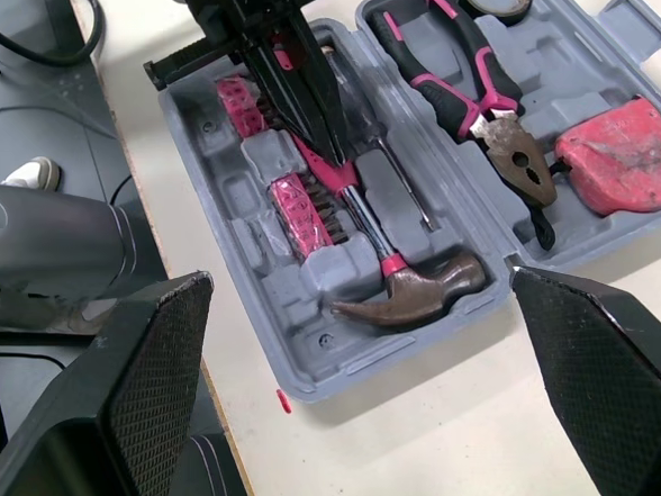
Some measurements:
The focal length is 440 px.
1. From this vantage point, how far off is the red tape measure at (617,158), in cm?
22.3
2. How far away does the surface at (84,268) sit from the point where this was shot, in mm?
388
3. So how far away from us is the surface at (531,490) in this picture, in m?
0.195
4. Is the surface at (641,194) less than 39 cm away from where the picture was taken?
yes
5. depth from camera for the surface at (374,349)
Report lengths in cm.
20.0
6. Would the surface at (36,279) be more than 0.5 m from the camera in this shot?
no
